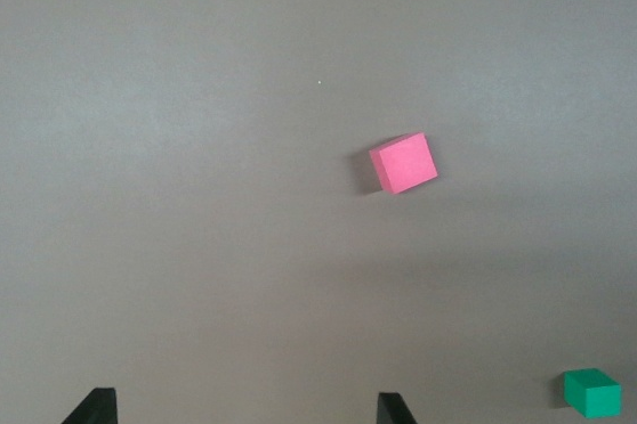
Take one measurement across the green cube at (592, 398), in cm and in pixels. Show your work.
Physical size ~ 7.3 cm
Opposite edges: (592, 368), (592, 417)
Size in pixels = 417 - 368 = 49 px
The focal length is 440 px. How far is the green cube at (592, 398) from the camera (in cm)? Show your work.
Distance from the camera = focal length * physical size / size in pixels = 440 * 7.3 / 49 = 65.6 cm
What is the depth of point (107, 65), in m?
0.589
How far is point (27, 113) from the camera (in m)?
0.605
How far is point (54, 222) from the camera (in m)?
0.638
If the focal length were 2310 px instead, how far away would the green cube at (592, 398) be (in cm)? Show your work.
Distance from the camera = focal length * physical size / size in pixels = 2310 * 7.3 / 49 = 344.1 cm
